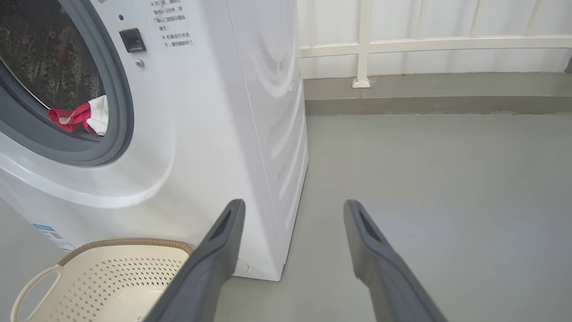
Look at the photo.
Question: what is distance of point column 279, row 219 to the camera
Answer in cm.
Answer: About 45.4 cm

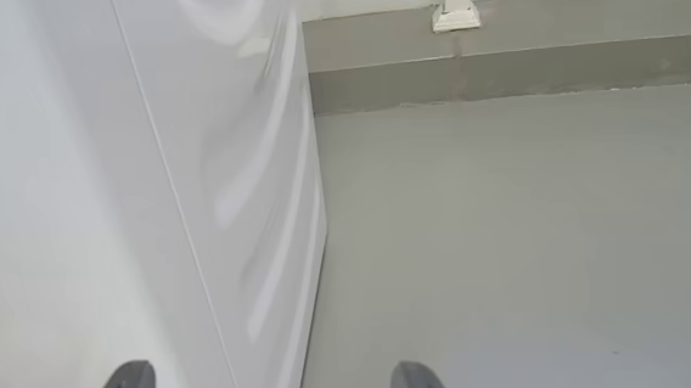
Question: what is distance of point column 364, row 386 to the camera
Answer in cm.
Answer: About 52.6 cm

